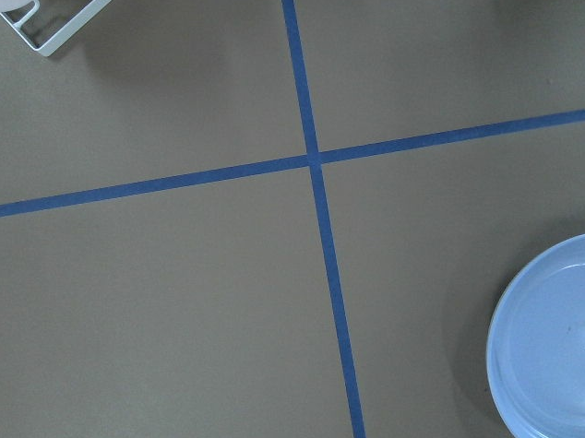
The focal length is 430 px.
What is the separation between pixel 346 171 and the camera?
0.36 m

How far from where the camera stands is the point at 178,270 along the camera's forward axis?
0.36 metres

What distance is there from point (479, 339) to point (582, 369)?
9.3cm

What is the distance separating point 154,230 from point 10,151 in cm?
13.6

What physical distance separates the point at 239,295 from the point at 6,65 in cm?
27.1

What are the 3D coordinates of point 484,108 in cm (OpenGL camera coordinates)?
(16.1, 9.3, -35.9)

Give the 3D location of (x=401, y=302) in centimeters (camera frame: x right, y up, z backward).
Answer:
(9.2, -7.1, -36.2)

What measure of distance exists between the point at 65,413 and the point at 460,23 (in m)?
0.47

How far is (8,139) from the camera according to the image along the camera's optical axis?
35.5cm

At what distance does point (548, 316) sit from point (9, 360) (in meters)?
0.46

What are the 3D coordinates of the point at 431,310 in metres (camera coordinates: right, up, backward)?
(0.118, -0.077, -0.363)

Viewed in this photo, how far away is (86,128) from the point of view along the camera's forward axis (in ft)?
1.17

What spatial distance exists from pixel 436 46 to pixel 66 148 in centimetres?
31.9

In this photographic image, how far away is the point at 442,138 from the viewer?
1.178 feet

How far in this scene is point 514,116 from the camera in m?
0.36

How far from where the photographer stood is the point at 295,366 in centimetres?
36.2

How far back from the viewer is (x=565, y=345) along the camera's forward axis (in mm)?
365

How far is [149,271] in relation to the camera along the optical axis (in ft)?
1.18
